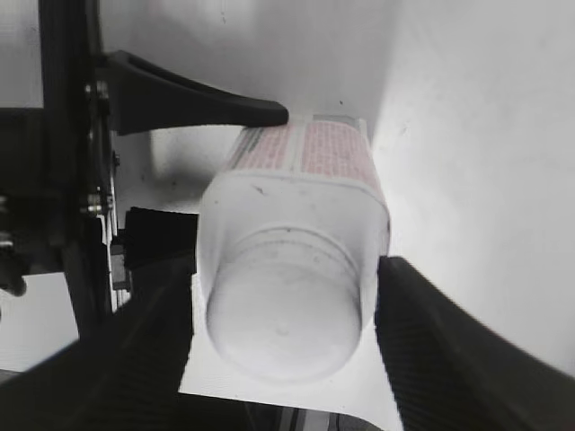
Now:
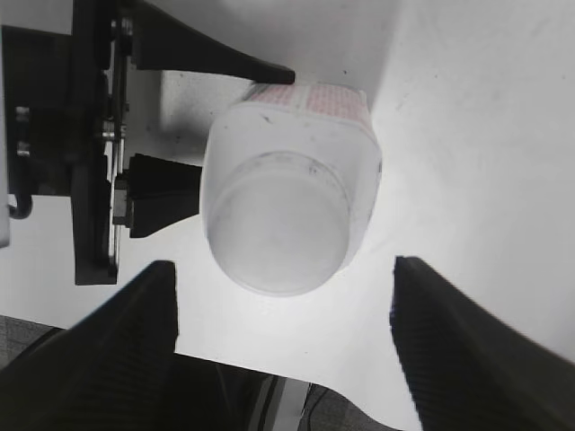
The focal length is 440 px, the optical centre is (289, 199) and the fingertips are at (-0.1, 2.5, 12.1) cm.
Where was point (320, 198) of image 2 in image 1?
[324, 285]
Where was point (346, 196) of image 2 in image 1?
[353, 265]
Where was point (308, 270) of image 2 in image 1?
[319, 357]
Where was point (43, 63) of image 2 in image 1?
[16, 144]
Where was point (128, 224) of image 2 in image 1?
[128, 289]
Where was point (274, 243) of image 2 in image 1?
[279, 334]
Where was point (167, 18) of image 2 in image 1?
[144, 77]
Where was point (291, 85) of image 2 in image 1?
[285, 129]
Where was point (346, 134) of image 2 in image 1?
[347, 197]
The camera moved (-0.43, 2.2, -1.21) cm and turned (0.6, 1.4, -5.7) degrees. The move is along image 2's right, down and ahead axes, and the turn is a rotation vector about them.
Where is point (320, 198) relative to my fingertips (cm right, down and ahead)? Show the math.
In image 1: (324, 285)
Lens distortion: small
Without the rotation = (324, 285) rotated by (-0.6, -1.4, 5.7) degrees = (304, 292)
Shift in y = 292 - 198 = 94 px
Pixels from centre = 292 - 199 = 93 px
Depth = (focal length * move down - pixels from centre * move ahead) / shift = (440 * 2.2 - 93 * (-1.21)) / 94 = (968 - (-112.53)) / 94 = 1080.53 / 94 = 11.5 cm
Right of the camera = (x - centre x) * depth / focal length = (320 - 289) * 11.5 / 440 = 0.8 cm
Down from the camera = (y - centre y) * depth / focal length = (198 - 199) * 11.5 / 440 = 0.0 cm
Offset = (right, down, depth) - fingertips = (0.8, 0.0, 11.5) - (-0.1, 2.5, 12.1) = (0.9, -2.5, -0.6) cm
If I closed now, would that point be between the fingertips? no
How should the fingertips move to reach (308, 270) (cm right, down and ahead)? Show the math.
In image 1: (319, 357)
Lens distortion: small
Without the rotation = (319, 357) rotated by (-0.6, -1.4, 5.7) degrees = (292, 364)
Shift in y = 364 - 270 = 94 px
Pixels from centre = 364 - 199 = 165 px
Depth = (focal length * move down - pixels from centre * move ahead) / shift = (440 * 2.2 - 165 * (-1.21)) / 94 = (968 - (-199.65)) / 94 = 1167.65 / 94 = 12.4 cm
Right of the camera = (x - centre x) * depth / focal length = (308 - 289) * 12.4 / 440 = 0.5 cm
Down from the camera = (y - centre y) * depth / focal length = (270 - 199) * 12.4 / 440 = 2.0 cm
Offset = (right, down, depth) - fingertips = (0.5, 2.0, 12.4) - (-0.1, 2.5, 12.1) = (0.6, -0.5, 0.3) cm
If I closed now, would that point be between the fingertips? yes
